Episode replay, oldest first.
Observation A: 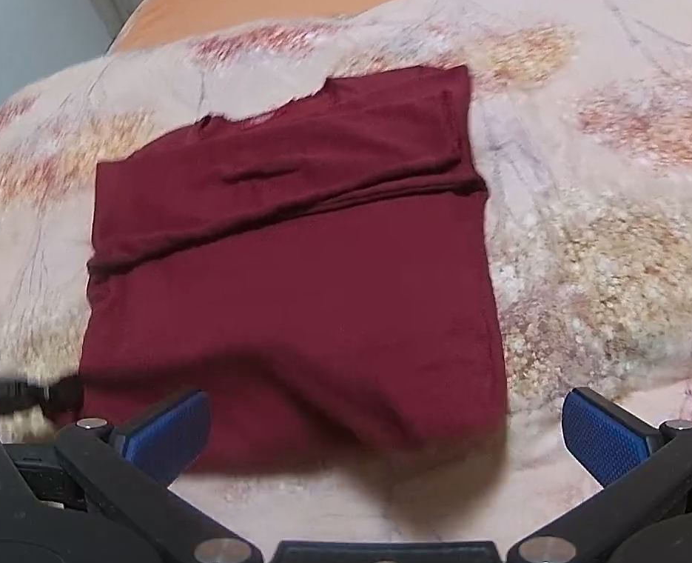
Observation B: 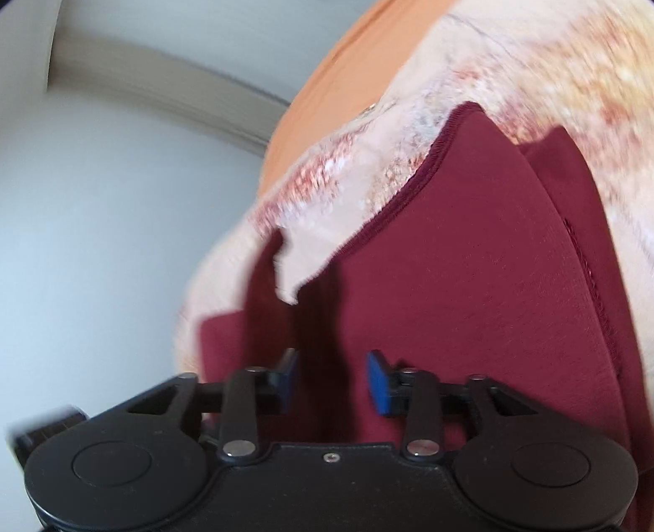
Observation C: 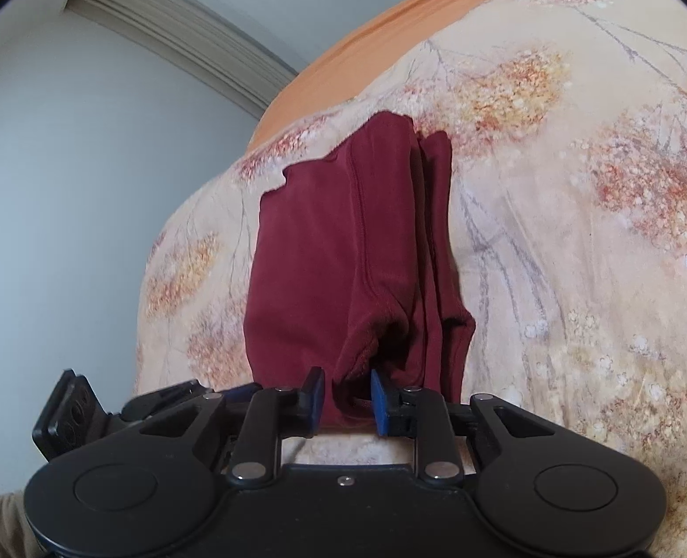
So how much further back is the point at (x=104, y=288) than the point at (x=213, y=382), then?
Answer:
90.4 centimetres.
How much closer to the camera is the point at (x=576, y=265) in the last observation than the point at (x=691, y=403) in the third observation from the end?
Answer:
19.1 centimetres.
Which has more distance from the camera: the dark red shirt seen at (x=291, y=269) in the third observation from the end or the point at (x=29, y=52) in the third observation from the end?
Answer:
The point at (x=29, y=52) in the third observation from the end.
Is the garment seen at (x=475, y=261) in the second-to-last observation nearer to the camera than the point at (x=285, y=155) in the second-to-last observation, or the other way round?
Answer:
The garment seen at (x=475, y=261) in the second-to-last observation.
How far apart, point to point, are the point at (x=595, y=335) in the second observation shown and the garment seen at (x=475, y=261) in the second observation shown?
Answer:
7.1 centimetres.
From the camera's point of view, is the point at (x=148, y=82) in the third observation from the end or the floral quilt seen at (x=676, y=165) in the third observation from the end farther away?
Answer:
The point at (x=148, y=82) in the third observation from the end.
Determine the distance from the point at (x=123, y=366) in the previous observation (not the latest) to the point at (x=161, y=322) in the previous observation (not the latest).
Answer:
31.6 centimetres.
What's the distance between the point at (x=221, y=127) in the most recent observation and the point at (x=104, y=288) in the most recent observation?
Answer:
147.4 centimetres.
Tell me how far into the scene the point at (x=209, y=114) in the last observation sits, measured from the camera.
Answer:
210.3 centimetres.
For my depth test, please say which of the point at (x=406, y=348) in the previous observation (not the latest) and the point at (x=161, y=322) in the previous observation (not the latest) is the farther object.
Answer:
The point at (x=161, y=322) in the previous observation (not the latest).
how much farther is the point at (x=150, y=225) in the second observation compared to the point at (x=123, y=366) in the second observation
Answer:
44.2 centimetres.
